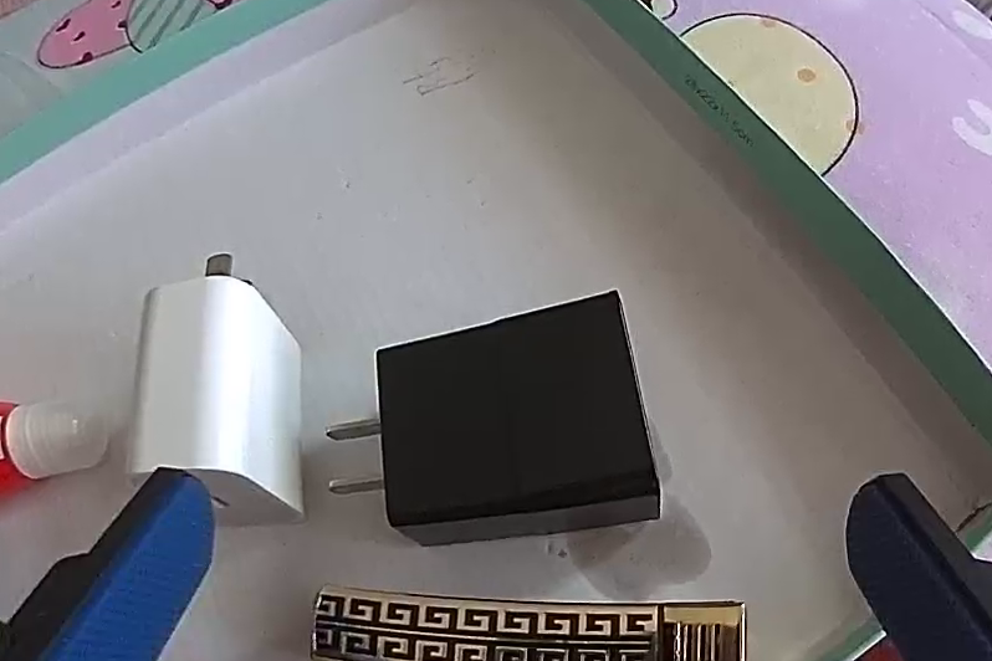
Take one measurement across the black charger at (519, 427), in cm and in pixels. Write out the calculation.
Actual size: about 4.9 cm
Edge pixels: (382, 456), (641, 403)
Apparent size = sqrt((641 - 382)^2 + (456 - 403)^2) = 264 px
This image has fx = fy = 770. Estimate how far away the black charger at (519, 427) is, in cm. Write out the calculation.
Distance from the camera = focal length * actual size / apparent size = 770 * 4.9 / 264 = 14.3 cm
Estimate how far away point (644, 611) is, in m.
0.12
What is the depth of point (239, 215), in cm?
20.9
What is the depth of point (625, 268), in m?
0.18
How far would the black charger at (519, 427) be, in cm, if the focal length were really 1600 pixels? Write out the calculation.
Distance from the camera = focal length * actual size / apparent size = 1600 * 4.9 / 264 = 29.7 cm
